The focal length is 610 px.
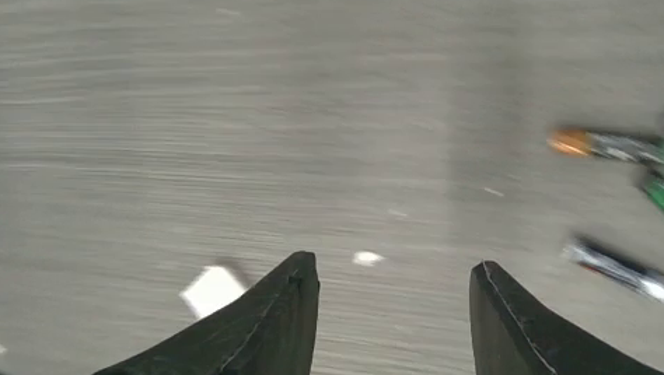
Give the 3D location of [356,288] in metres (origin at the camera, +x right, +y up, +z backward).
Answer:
(0.013, -0.049, -0.289)

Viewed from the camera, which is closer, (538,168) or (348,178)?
(538,168)

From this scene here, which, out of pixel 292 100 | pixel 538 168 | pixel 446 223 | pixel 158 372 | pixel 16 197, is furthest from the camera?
pixel 16 197

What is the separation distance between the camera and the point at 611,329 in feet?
0.78

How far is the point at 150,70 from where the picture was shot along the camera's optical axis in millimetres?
320

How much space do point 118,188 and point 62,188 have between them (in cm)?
4.1

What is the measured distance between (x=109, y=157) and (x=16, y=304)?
0.427 feet

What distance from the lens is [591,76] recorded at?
0.742ft

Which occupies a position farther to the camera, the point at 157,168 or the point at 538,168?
the point at 157,168

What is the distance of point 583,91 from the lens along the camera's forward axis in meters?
0.23

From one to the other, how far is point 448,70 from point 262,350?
7.26 inches

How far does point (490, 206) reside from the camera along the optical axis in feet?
0.83

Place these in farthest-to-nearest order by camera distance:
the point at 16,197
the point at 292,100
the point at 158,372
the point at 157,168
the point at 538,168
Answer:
the point at 16,197 > the point at 157,168 > the point at 292,100 > the point at 538,168 > the point at 158,372

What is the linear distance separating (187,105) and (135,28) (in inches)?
1.86

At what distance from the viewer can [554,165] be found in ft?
0.78

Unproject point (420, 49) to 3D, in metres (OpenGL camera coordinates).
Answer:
(0.038, 0.058, -0.255)

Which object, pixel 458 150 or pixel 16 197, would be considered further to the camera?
pixel 16 197

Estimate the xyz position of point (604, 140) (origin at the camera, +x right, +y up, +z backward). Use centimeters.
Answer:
(10.6, 1.8, -22.6)

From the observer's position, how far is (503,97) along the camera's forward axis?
0.797 ft

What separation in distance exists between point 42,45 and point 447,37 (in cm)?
22.7

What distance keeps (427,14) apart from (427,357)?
154 mm

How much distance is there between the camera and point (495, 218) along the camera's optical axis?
253 mm

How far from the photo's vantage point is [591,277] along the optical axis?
0.24m
